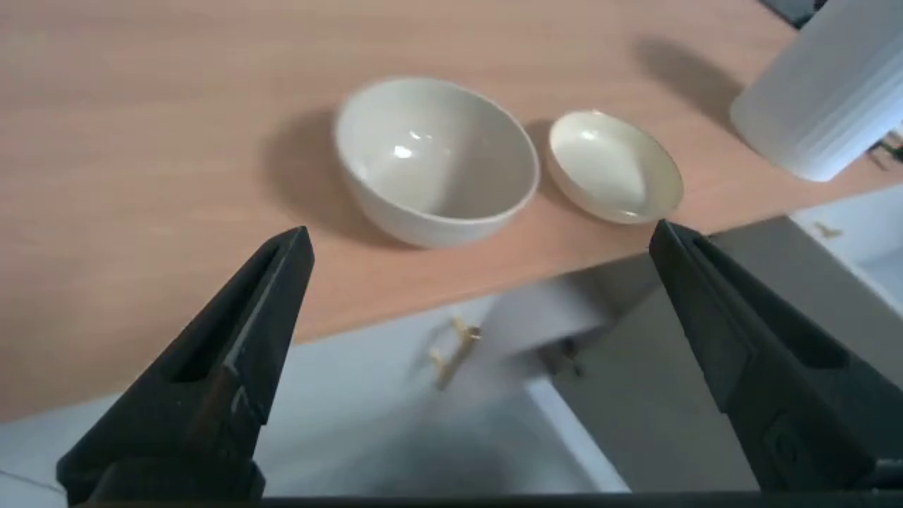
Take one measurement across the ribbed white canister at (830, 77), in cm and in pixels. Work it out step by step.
Real span ≈ 13.4 cm
Endpoints: (793, 43), (889, 131)
Apparent span = √((889 - 793)² + (131 - 43)²) = 130 px
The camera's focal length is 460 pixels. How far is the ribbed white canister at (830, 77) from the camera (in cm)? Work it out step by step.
Distance from the camera = focal length × real span / apparent span = 460 × 13.4 / 130 = 47.4 cm
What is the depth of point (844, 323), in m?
0.499
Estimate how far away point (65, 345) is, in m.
0.236
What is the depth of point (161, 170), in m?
0.317
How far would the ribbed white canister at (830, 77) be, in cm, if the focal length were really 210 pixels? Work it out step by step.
Distance from the camera = focal length × real span / apparent span = 210 × 13.4 / 130 = 21.6 cm
